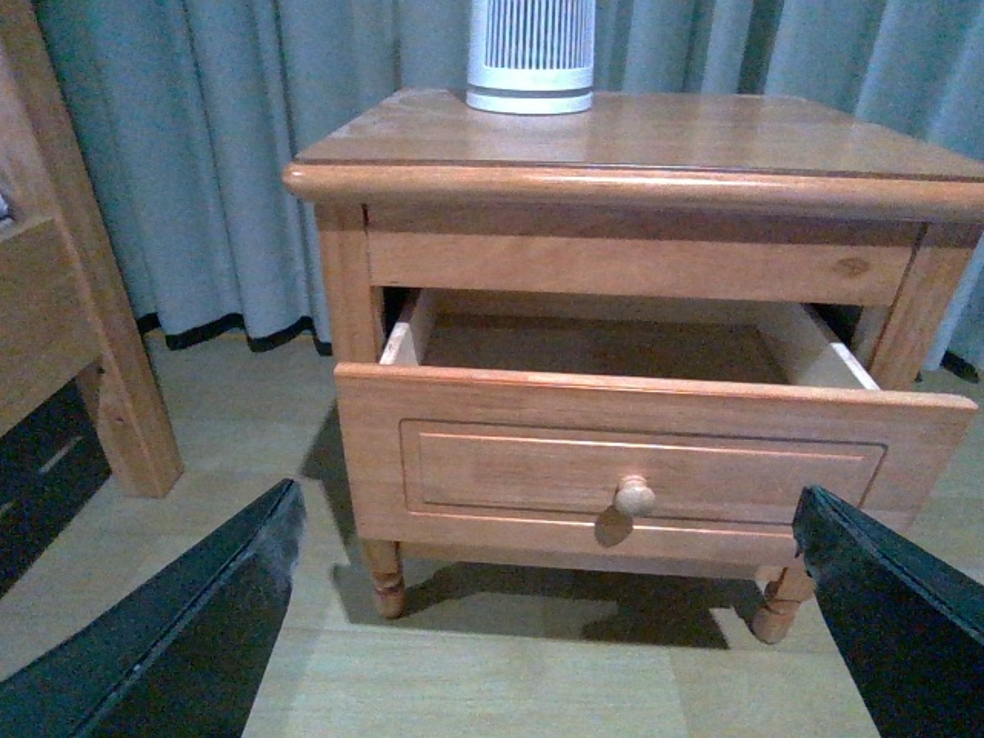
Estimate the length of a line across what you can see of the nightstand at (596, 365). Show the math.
Actual span ≈ 44.3 cm
Edge pixels: (339, 359), (915, 373)
Span in the image = sqrt((915 - 339)^2 + (373 - 359)^2) = 576 px
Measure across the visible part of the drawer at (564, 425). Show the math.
Actual span ≈ 37.5 cm
Edge pixels: (341, 418), (958, 440)
Span in the image = sqrt((958 - 341)^2 + (440 - 418)^2) = 617 px
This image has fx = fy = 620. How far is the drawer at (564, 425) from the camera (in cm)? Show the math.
Depth = focal length * actual span / span in the image = 620 * 37.5 / 617 = 37.7 cm
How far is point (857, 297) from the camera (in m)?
0.432
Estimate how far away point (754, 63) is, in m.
0.902
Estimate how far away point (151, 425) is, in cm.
80.0
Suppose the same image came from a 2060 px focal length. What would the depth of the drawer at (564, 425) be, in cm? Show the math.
Depth = focal length * actual span / span in the image = 2060 * 37.5 / 617 = 125.2 cm
